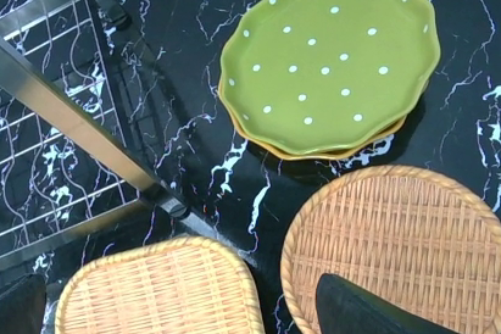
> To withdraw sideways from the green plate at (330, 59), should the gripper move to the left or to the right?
left
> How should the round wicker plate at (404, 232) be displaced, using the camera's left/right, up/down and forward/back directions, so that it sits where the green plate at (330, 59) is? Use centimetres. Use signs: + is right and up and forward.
[-4.5, +16.1, +5.2]
